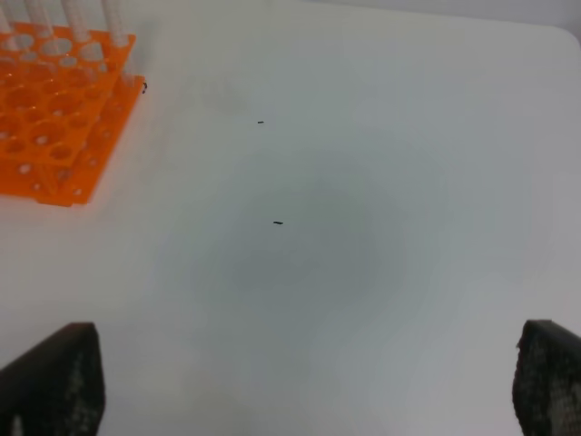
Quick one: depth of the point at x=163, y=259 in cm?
43.3
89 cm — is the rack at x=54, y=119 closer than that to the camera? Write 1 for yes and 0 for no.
1
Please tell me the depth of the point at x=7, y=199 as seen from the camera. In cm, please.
46.4
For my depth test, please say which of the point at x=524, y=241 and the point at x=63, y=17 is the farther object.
point at x=63, y=17
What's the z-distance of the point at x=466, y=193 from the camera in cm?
48.6
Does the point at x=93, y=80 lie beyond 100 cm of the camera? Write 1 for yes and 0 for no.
0
